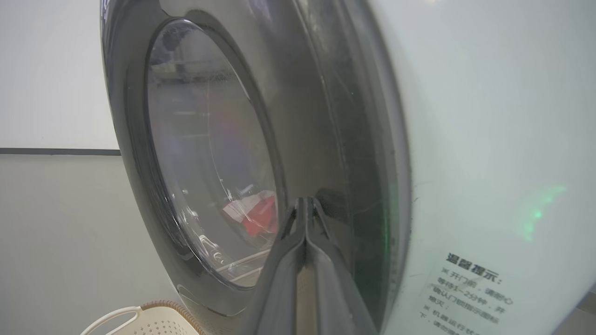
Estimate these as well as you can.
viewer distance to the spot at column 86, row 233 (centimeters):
76.4
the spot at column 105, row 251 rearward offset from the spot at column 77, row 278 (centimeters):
10.1
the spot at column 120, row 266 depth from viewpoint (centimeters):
65.5
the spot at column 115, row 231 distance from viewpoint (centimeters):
79.1
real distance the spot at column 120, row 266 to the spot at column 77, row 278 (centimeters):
10.3
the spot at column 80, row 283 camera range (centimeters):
58.8
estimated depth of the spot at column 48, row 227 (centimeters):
75.3
